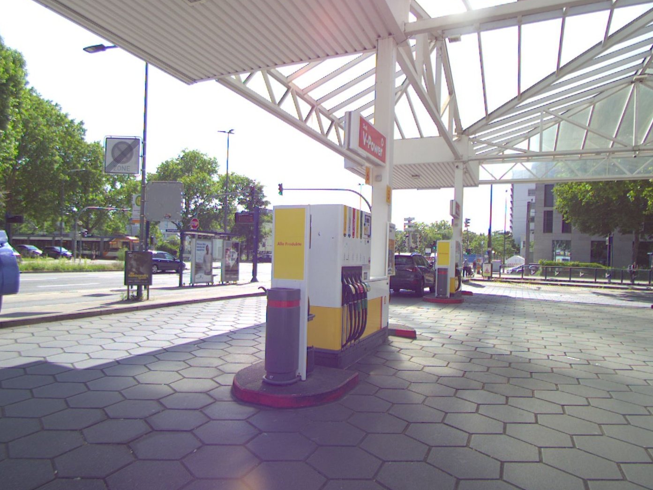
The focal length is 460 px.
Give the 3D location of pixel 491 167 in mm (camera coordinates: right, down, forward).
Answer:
(7885, -3587, 23017)

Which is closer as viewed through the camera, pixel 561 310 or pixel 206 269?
pixel 561 310

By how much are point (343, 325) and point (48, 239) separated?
76526 mm

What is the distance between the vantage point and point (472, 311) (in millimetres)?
11969

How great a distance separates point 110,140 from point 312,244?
9615 millimetres

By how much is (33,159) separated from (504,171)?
48150mm

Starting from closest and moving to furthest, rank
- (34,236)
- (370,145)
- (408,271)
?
(370,145)
(408,271)
(34,236)

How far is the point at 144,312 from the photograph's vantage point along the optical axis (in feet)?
31.4

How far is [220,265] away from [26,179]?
4161 centimetres

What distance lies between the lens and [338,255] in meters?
5.60

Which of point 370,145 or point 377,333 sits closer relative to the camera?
point 370,145

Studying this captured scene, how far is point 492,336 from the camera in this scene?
859 centimetres

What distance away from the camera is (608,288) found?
25.2 m

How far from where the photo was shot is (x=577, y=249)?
73199 millimetres

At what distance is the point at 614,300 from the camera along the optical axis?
17392mm

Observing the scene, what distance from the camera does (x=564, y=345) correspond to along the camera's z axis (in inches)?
317

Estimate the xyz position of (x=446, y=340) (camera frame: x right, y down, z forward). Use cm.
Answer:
(203, 157, 806)

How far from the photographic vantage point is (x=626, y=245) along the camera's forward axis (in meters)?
70.8

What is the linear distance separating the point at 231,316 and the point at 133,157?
607cm

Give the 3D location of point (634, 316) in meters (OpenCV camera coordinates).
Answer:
(7.84, 1.76, 12.49)

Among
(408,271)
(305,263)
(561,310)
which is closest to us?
(305,263)

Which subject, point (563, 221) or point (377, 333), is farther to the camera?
point (563, 221)

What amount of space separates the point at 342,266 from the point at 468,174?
17.2 meters
